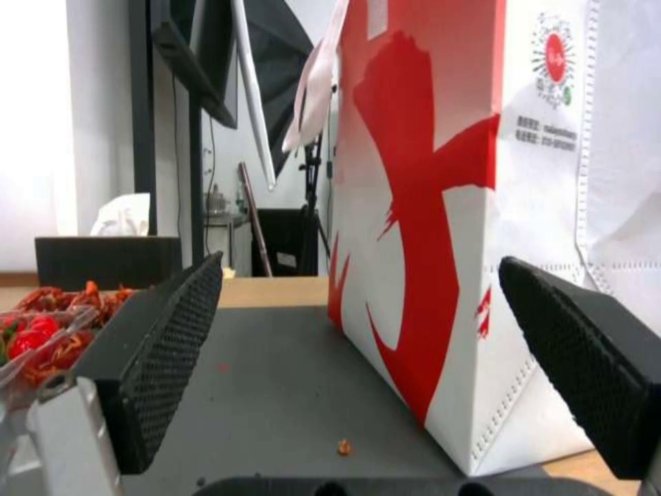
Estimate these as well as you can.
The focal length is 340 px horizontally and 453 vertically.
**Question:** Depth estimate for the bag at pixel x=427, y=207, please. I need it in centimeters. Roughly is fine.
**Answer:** It's roughly 22 cm from the lens.

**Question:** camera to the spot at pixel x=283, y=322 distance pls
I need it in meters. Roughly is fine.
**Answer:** It's 0.48 m away.

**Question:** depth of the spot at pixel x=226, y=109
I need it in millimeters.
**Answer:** It's roughly 1362 mm from the lens.

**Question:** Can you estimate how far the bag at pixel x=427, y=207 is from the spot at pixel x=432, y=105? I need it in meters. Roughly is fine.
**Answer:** Somewhere around 0.05 m.

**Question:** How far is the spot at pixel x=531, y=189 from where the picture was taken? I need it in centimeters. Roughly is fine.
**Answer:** That's 18 cm.

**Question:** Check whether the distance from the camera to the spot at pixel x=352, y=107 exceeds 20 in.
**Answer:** No.

